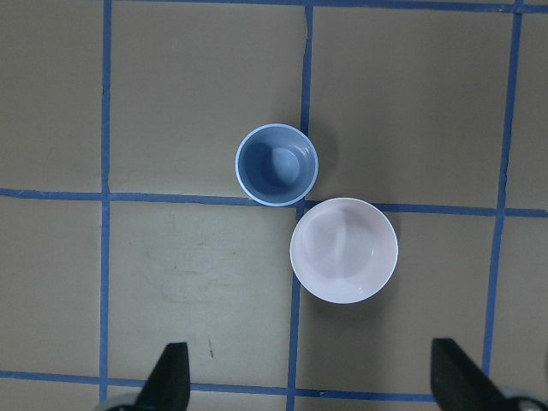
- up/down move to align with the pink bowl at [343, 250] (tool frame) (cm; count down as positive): 3
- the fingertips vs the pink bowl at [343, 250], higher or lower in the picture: lower
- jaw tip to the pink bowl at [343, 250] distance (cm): 33
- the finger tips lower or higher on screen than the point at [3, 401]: higher
